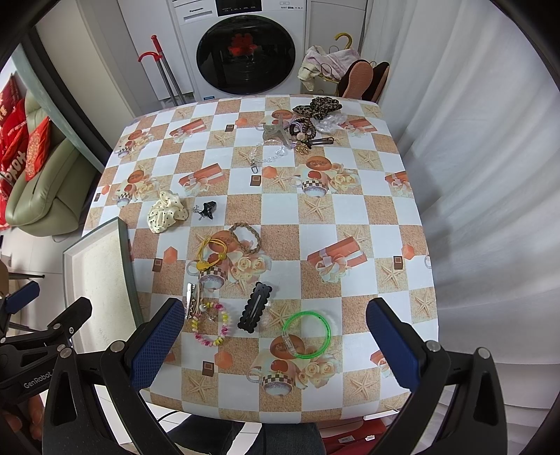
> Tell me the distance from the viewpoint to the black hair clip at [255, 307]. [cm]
~32.7 cm.
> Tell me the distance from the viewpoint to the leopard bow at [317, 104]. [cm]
~44.0 cm.
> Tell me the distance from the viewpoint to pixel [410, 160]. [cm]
~56.2 cm.
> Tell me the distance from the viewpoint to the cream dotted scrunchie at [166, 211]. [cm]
~37.5 cm.
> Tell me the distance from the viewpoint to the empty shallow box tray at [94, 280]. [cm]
~34.2 cm.
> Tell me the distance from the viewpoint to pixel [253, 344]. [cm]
~31.0 cm.
